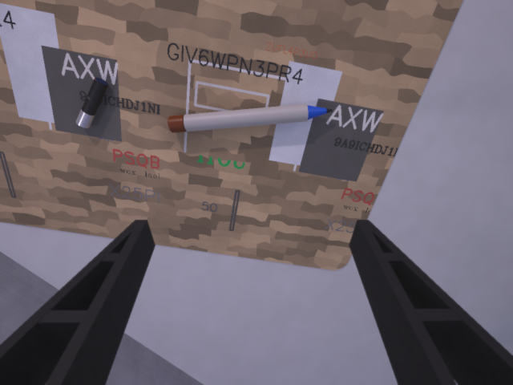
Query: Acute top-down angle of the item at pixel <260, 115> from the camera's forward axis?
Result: approx. 84°
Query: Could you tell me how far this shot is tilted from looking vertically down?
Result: approx. 27°
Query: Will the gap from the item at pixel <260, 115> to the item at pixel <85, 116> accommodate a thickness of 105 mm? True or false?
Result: false
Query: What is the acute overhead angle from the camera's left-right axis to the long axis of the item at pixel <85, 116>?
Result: approx. 53°
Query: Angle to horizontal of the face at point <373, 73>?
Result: approx. 0°
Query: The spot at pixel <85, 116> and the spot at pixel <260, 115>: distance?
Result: approx. 148 mm
